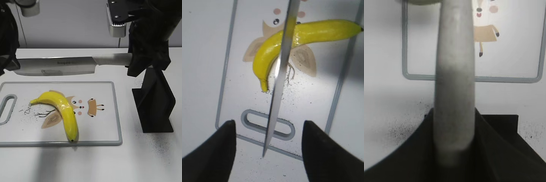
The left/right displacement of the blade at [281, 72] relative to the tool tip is 2.6cm to the right.
